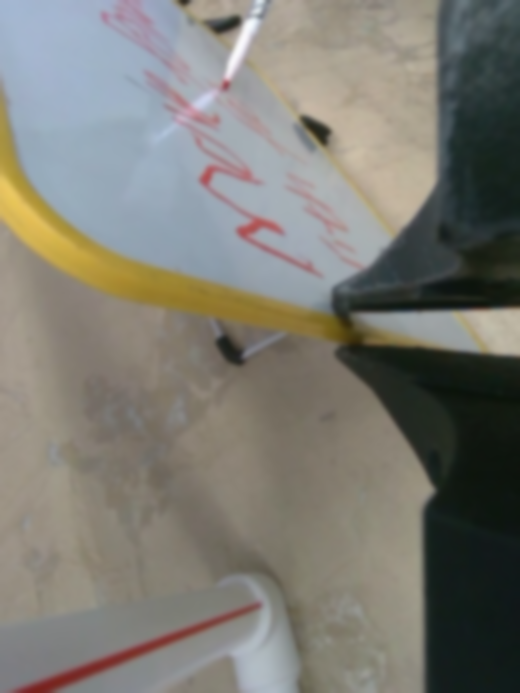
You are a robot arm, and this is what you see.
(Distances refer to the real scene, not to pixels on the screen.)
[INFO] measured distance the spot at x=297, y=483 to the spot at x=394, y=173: 25.3 centimeters
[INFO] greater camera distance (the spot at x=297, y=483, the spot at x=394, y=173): The spot at x=394, y=173
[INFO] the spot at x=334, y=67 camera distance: 44.0 centimeters
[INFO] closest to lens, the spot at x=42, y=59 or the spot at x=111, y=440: The spot at x=42, y=59
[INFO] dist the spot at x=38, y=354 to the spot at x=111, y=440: 11.3 centimeters
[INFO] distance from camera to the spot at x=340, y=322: 13.3 centimeters
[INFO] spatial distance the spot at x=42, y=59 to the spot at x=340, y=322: 10.7 centimeters
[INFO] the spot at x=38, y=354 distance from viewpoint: 40.1 centimeters
